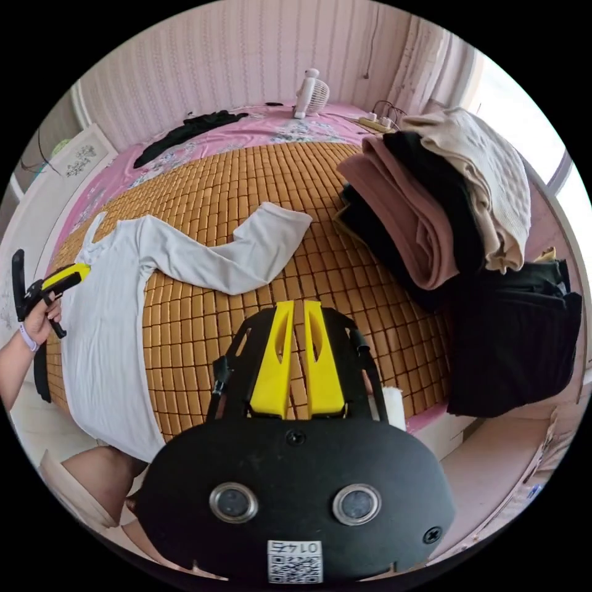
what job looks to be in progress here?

folding clothes

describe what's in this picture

A fisheye view over a bed with a brown tiled mat, where a white long-sleeved top is laid out beside stacks of folded clothes, with a black and yellow gripper in front and a person holding another at the left.

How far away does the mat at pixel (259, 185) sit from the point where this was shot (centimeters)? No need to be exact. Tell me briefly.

Approximately 41 cm.

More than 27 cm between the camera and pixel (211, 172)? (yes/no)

Yes.

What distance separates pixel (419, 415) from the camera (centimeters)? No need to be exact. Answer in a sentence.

That's 24 cm.

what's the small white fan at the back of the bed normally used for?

blowing air to cool people

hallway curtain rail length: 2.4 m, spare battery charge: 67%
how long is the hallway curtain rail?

2.4 m

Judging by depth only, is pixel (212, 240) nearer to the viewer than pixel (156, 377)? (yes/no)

No.

